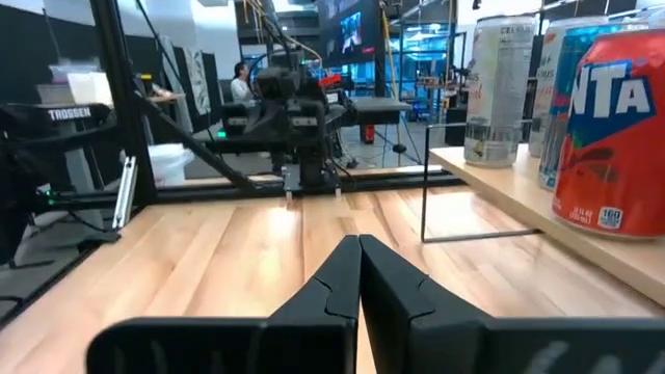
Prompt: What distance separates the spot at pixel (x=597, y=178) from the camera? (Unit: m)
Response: 0.203 m

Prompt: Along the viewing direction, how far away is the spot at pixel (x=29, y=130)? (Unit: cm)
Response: 69.7 cm

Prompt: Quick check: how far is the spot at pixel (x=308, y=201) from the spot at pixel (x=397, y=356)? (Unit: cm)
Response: 65.3 cm

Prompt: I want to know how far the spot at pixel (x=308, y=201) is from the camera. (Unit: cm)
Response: 71.7 cm

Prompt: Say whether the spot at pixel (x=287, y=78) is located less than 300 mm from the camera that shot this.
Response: no

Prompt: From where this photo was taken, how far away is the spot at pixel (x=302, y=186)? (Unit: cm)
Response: 73.9 cm

